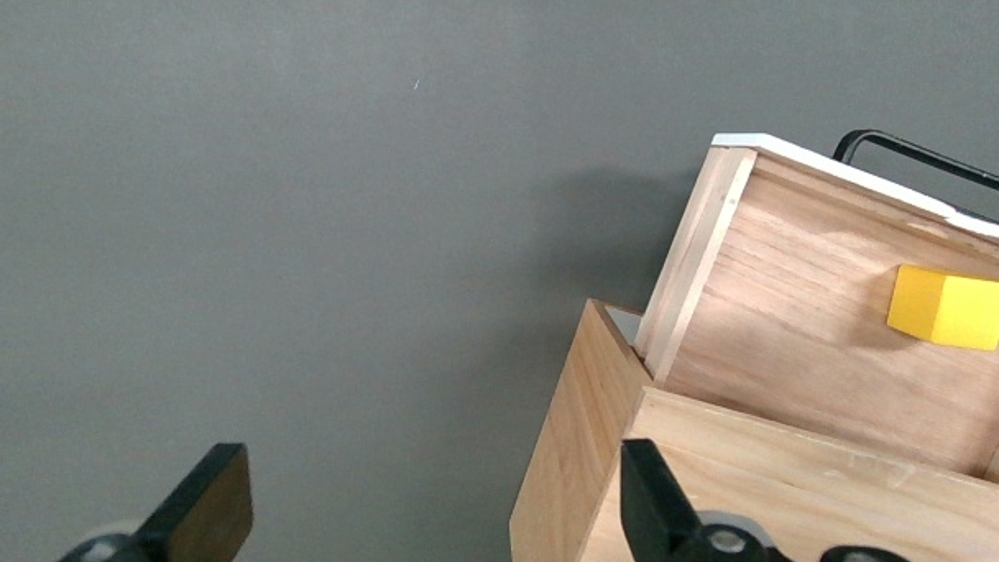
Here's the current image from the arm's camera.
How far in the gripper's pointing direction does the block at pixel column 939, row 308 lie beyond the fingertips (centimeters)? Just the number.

28.2

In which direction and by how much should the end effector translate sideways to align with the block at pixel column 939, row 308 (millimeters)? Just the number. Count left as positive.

-335

